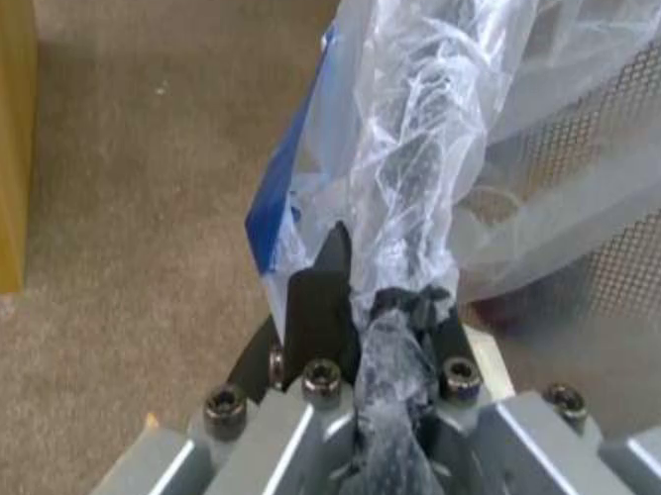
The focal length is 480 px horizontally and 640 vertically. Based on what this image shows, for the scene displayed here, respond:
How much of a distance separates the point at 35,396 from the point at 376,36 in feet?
1.41

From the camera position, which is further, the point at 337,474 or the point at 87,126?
the point at 87,126

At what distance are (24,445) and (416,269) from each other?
1.367 feet

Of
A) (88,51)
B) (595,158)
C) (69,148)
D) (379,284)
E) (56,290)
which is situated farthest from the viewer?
(88,51)

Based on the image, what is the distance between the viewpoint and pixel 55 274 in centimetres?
50.0

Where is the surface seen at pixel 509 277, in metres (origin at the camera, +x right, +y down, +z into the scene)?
(0.083, 0.011, 0.225)

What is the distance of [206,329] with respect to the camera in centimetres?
50.6

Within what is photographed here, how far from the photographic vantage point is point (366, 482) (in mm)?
94

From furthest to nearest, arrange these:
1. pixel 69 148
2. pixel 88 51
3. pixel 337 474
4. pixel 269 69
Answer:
pixel 269 69, pixel 88 51, pixel 69 148, pixel 337 474

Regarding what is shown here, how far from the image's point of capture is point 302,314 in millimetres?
114

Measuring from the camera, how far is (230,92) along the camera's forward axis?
0.76m

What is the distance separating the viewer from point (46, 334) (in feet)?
1.51

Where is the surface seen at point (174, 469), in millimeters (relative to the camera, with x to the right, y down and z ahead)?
(-25, 27, 78)

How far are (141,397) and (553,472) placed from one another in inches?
17.20

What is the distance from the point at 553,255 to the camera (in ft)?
0.72

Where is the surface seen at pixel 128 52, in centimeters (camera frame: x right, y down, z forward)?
(-32.0, -23.2, 76.0)

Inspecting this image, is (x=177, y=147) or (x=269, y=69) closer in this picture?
(x=177, y=147)

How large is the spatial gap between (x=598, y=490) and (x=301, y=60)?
2.803 ft

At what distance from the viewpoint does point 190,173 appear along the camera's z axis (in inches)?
24.97

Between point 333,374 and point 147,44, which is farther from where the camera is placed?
point 147,44

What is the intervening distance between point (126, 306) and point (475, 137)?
45.5cm

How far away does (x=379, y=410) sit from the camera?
9.9 cm

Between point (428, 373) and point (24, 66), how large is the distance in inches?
25.21
